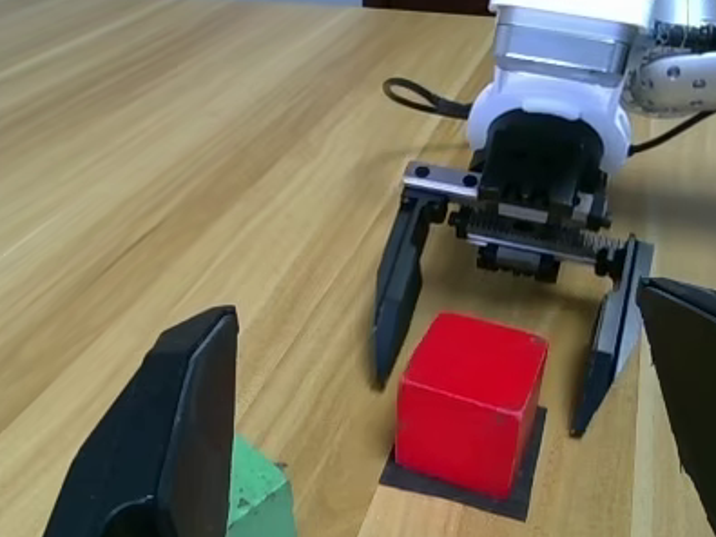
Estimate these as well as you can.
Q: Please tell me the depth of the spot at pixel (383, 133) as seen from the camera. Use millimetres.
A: Looking through the camera, the spot at pixel (383, 133) is about 477 millimetres away.
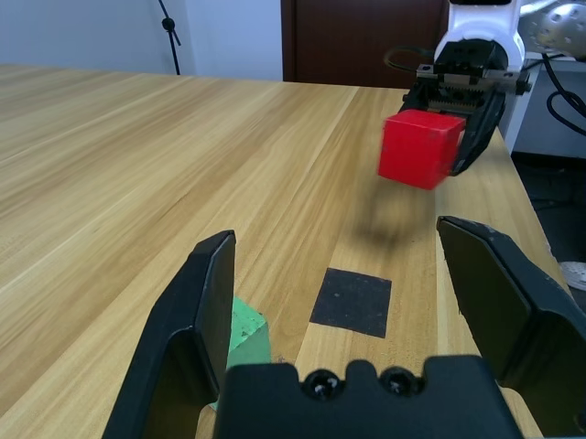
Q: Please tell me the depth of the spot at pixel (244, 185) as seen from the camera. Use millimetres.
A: Looking through the camera, the spot at pixel (244, 185) is about 384 millimetres away.
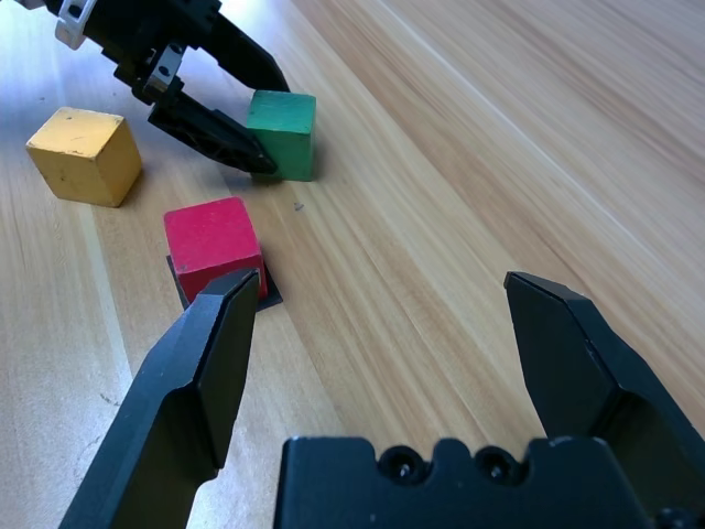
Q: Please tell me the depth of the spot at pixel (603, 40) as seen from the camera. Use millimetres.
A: Looking through the camera, the spot at pixel (603, 40) is about 432 millimetres away.
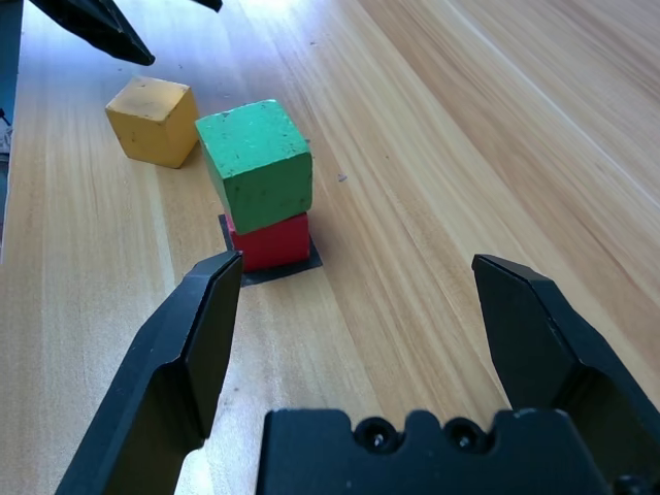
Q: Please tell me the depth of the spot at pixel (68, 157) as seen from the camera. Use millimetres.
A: Looking through the camera, the spot at pixel (68, 157) is about 275 millimetres away.
